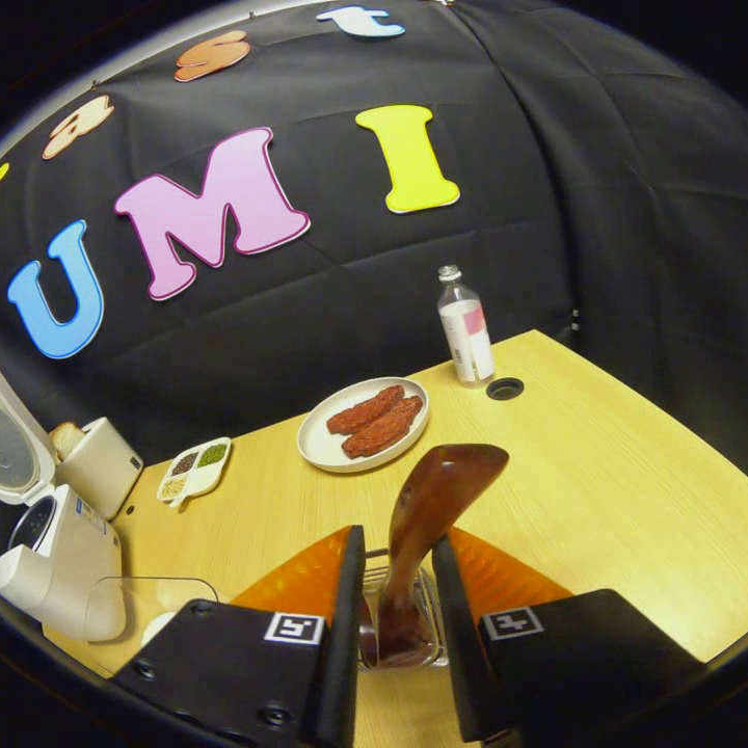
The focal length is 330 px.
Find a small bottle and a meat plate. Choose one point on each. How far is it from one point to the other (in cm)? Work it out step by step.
Small bottle: at (460, 304), depth ≈ 41.2 cm
Meat plate: at (318, 443), depth ≈ 46.7 cm
Difference in the image plane ≈ 28.9 cm
Depth difference = 46.7 − 41.2 = 5.5 cm
Straight-line distance = √(difference in the image plane² + depth difference²) = √(28.9² + 5.5²) = 29.4 cm
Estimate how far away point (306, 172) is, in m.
0.488
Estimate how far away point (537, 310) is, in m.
0.710
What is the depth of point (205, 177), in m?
0.441
